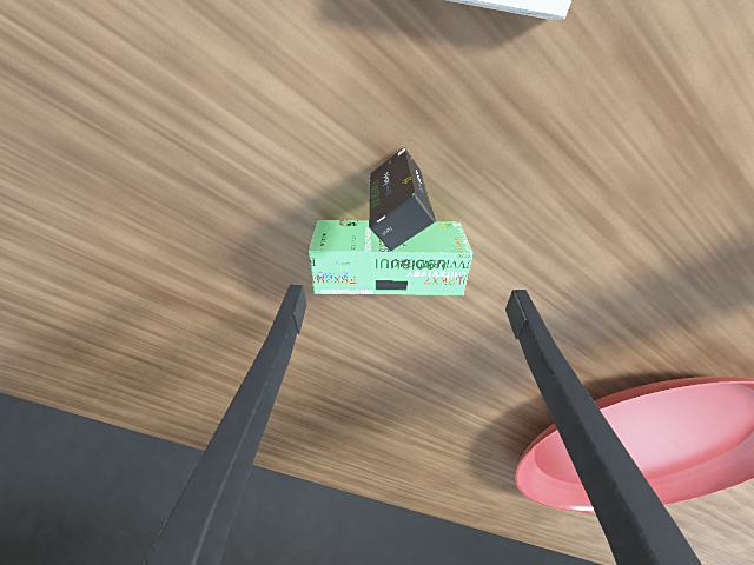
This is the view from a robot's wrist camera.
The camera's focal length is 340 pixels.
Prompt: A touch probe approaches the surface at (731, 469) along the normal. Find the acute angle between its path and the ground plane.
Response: ~52 degrees.

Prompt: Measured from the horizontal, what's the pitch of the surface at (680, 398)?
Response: ~0 degrees.

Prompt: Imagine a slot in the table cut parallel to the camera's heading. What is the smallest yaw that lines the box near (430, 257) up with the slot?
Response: ~88 degrees.

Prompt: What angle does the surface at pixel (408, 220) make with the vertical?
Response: ~90 degrees.

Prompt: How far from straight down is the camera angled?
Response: ~38 degrees.

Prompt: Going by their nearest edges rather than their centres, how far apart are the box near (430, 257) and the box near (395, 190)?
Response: ~17mm.

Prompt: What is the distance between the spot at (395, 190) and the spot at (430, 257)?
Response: ~46mm.

